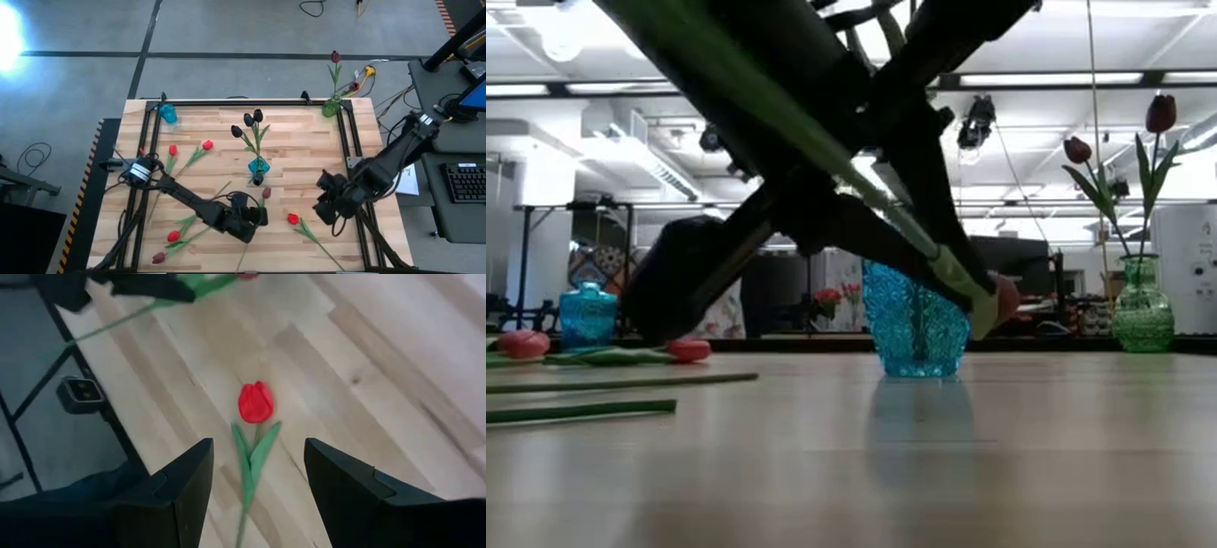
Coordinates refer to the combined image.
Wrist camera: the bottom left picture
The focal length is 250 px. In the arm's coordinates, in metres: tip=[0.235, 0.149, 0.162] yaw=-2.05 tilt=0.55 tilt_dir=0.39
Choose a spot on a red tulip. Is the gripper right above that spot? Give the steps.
Red tulip: at (255, 401)
Spot straight below the gripper: (319, 422)
Gap right in the image: about -0.065 m
Gap up in the image: about 0.023 m
Image right, in the arm's axes = (cos(yaw), sin(yaw)) = (cos(-2.05), sin(-2.05)) = (-0.461, -0.887)
Image up, in the arm's axes = (-sin(yaw), cos(yaw)) = (0.887, -0.461)
Move = gap right * image right + gap up * image up = -0.065 * (-0.461, -0.887) + 0.023 * (0.887, -0.461) = (0.050, 0.047) m
Target = tip + move = (0.235, 0.149) + (0.050, 0.047) = (0.285, 0.196) m
Length of the move = sqrt(0.050^2 + 0.047^2) = 0.069 m
Lined up (within 0.02 m)? 0.069 >= 0.02, so no
